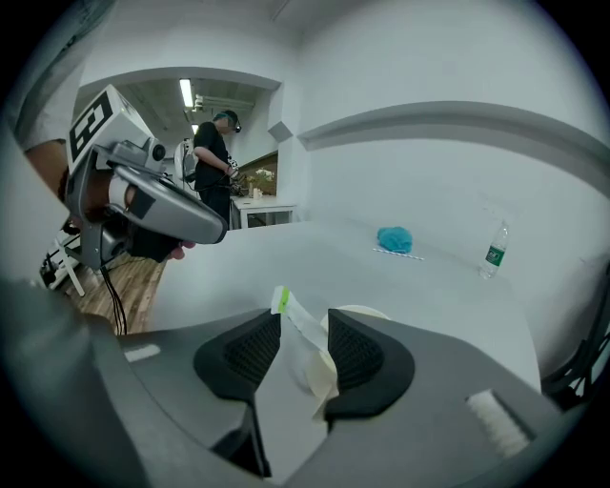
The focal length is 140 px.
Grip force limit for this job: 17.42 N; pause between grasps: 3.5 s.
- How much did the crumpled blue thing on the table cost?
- The photo gives no way to tell what it cost.
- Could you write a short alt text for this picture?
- Fisheye view from a gripper with black jaws over a pale table, with someone standing in the room beyond.
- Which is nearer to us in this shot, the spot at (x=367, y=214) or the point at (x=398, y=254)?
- the point at (x=398, y=254)
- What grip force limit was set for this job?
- 17.42 N
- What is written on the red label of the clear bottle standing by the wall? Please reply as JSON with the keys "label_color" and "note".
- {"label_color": "green", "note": "The label on the bottle is green, not red, and its writing is too small to read clearly."}
